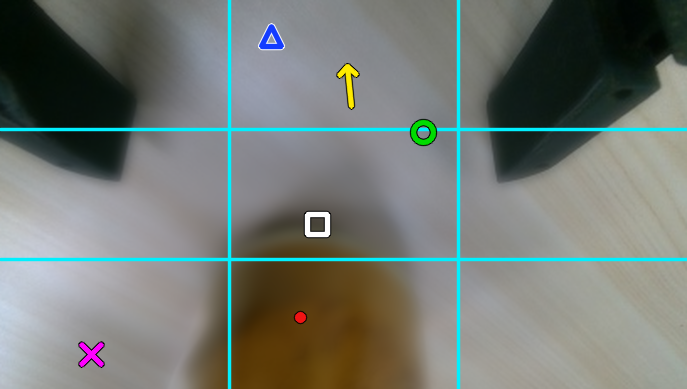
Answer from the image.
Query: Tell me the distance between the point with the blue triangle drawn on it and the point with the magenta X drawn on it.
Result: Approximately 15.0 cm.
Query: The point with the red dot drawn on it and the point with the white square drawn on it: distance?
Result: Approximately 3.8 cm.
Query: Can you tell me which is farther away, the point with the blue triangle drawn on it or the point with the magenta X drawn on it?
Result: The point with the magenta X drawn on it.
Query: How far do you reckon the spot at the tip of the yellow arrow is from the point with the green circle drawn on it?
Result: Approximately 2.9 cm.
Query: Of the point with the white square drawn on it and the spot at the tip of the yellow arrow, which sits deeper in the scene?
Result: The point with the white square drawn on it.
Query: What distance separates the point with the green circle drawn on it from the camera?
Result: Approximately 10.7 cm.
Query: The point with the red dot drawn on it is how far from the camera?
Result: Approximately 9.1 cm.
